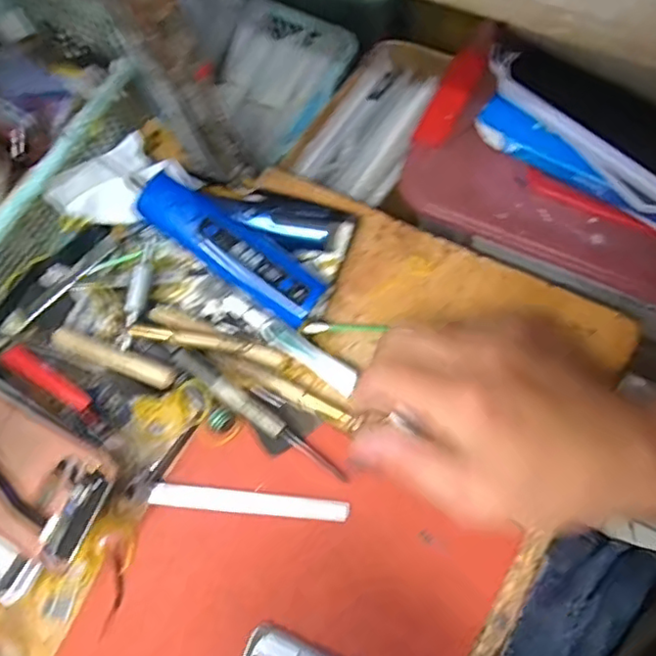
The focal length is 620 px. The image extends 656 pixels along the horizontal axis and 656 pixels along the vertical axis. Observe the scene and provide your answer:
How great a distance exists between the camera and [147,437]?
392 millimetres

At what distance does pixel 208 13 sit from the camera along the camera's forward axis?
58.9 centimetres

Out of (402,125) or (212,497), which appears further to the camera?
(402,125)

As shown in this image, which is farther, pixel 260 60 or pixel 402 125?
pixel 260 60

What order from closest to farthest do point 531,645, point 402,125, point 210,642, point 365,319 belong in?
point 210,642 < point 365,319 < point 531,645 < point 402,125

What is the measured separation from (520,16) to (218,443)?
10.88 inches

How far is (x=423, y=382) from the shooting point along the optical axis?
10.65 inches

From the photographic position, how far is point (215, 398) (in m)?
0.382

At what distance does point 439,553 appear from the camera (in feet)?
1.146

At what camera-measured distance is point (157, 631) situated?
0.353 meters

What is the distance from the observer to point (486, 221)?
0.453m

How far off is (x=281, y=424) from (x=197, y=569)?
0.096 metres

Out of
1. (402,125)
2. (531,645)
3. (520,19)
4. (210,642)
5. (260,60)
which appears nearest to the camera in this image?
(520,19)

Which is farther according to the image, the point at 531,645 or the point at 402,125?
the point at 402,125

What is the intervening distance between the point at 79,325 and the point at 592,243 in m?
0.363

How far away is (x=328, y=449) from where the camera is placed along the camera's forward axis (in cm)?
37.1

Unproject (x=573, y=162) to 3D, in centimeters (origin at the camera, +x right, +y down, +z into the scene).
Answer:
(16.7, -11.3, 41.9)

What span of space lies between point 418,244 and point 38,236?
0.854ft

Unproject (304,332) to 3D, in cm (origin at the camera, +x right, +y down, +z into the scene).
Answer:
(-1.5, 0.3, 39.0)

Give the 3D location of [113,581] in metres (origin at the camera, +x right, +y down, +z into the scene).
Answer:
(-0.128, 0.150, 0.366)

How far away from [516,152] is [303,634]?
34.5cm

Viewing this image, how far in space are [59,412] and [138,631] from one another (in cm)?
14.5

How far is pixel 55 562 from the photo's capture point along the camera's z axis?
33.4 centimetres
